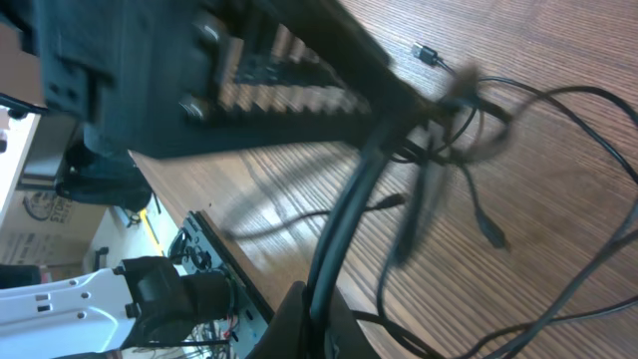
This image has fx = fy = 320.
Along the camera's viewing axis, the point at x=584, y=260 is 9.8 inches out.
Between the point at x=209, y=206 and the point at x=594, y=166, the nearer to the camera turns out to be the point at x=594, y=166.
The point at x=88, y=61 appears at a camera distance of 3.1 inches.
Comparing the point at x=60, y=96 and the point at x=170, y=269, the smaller distance from the camera belongs to the point at x=60, y=96.
The point at x=98, y=119 is at a depth of 3.3 inches.
The actual distance between the point at x=60, y=96 and the point at x=88, y=61 is close to 0.6 inches.
